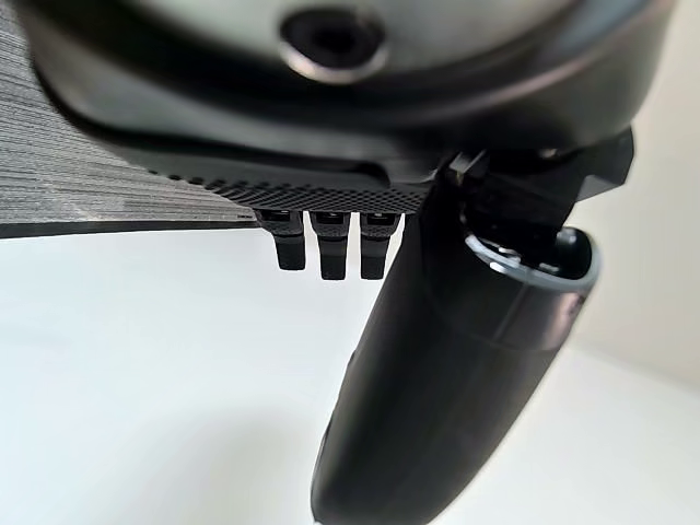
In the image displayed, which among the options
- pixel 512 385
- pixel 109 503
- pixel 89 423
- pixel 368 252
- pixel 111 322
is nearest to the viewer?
pixel 512 385

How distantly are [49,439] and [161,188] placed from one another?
65.7cm

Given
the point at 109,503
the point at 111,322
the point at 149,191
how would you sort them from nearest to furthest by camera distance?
the point at 109,503, the point at 111,322, the point at 149,191

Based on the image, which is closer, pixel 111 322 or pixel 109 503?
pixel 109 503

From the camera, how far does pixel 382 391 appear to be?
0.078 meters

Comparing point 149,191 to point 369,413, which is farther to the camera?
point 149,191

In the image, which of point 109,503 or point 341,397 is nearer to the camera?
point 341,397

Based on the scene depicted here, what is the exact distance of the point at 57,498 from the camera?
0.803 ft

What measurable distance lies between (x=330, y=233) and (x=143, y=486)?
27.3cm

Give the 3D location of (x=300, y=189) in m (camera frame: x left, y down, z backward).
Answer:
(0.016, -0.021, -0.082)

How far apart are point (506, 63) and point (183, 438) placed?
386mm

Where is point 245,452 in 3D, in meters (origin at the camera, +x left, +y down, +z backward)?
(0.119, 0.175, -0.328)

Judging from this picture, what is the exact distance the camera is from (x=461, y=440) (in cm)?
7.7

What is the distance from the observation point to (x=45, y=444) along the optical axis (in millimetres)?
275

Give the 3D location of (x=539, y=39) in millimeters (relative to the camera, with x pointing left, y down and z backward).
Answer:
(-21, -29, -41)

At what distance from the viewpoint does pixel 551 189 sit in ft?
0.207

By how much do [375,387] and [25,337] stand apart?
1.564ft

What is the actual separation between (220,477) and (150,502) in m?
0.054

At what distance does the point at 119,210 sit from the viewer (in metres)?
0.719

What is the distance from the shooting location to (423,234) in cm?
7.2

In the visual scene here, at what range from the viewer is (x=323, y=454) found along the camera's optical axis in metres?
0.099

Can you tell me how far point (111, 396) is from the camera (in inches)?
13.18

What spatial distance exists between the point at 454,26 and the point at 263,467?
370 millimetres
